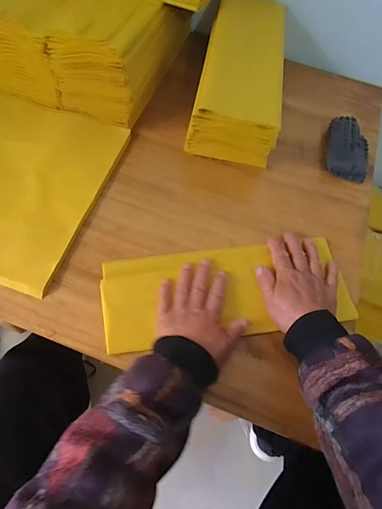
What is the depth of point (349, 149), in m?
0.541
